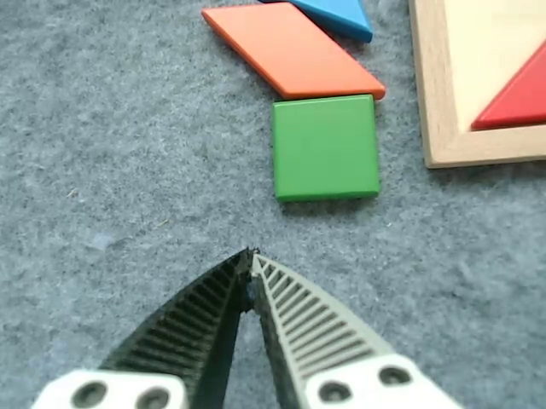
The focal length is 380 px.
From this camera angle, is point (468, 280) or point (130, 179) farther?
point (130, 179)

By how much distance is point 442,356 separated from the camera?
0.410 ft

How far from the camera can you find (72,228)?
0.152m

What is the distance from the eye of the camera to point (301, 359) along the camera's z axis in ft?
0.270

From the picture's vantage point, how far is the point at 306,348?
0.278 ft

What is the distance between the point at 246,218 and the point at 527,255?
0.310 feet

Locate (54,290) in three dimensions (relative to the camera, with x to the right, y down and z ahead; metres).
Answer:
(-0.085, 0.033, 0.150)

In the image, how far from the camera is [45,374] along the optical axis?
14.6cm

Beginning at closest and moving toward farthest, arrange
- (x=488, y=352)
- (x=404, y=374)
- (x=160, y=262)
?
(x=404, y=374)
(x=488, y=352)
(x=160, y=262)

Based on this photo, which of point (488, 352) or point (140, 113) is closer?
point (488, 352)

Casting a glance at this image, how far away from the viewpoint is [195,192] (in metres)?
0.146

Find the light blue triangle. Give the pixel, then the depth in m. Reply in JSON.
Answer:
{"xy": [339, 13], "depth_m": 0.136}

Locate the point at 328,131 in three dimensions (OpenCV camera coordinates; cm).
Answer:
(1.9, -2.5, 13.0)

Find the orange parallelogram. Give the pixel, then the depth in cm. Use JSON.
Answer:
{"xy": [293, 49], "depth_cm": 13.7}

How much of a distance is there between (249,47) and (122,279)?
0.322 ft

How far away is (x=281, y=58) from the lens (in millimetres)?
137

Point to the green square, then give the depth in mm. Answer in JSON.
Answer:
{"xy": [326, 147], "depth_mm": 130}

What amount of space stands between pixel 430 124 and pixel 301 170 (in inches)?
1.76

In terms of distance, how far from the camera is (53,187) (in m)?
0.156

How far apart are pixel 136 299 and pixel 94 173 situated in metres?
0.053
